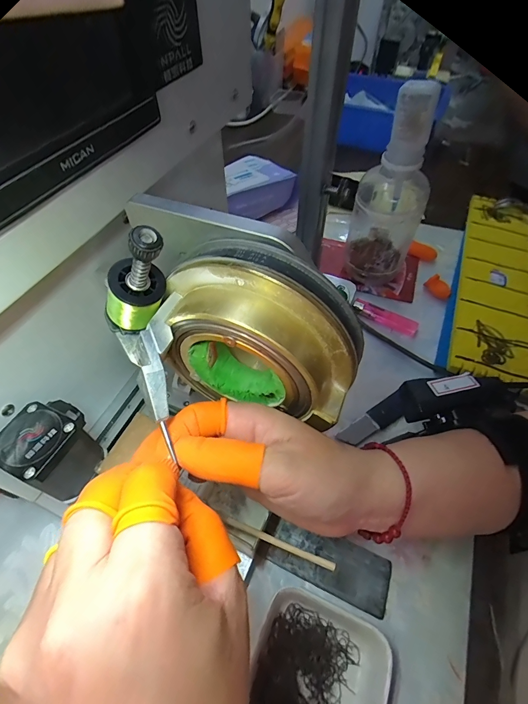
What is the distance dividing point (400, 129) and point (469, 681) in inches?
16.98

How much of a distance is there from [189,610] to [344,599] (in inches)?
7.87

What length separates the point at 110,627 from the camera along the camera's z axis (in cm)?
8.8

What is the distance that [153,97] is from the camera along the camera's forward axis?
0.197 meters

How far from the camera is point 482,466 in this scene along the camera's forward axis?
203 mm

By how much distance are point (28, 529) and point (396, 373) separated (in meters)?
0.363

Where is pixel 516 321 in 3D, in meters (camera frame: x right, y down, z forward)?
(0.274, -0.033, 0.375)

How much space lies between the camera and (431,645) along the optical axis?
0.767 feet

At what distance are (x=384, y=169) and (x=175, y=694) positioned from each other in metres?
0.409

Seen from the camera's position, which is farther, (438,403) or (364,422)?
(364,422)

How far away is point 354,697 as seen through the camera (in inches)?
8.45

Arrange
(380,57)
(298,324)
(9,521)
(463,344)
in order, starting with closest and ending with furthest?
(298,324) < (9,521) < (463,344) < (380,57)

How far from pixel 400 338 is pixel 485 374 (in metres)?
0.089

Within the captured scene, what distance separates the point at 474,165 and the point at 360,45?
39.1cm

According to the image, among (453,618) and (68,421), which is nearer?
(68,421)

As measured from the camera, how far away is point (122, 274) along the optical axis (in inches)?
6.62

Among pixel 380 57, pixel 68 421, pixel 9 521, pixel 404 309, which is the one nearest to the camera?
pixel 68 421

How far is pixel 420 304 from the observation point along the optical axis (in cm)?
41.6

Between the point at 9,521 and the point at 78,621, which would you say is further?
the point at 9,521

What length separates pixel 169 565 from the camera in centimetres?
10.0

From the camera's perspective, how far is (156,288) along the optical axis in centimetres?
17.5

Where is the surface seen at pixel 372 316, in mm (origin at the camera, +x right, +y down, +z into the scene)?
(128, -42, 407)

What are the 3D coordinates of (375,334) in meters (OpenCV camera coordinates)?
(0.128, -0.020, 0.396)
